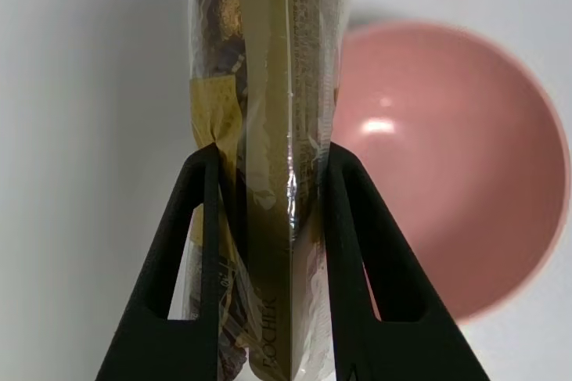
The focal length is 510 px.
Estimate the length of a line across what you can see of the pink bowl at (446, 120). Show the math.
Physical size ≈ 13.9 cm
Edges: (377, 25), (540, 265)
Apparent size = sqrt((540 - 377)^2 + (265 - 25)^2) = 290 px
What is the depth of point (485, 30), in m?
0.317
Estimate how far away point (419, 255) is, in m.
0.300
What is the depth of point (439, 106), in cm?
29.3
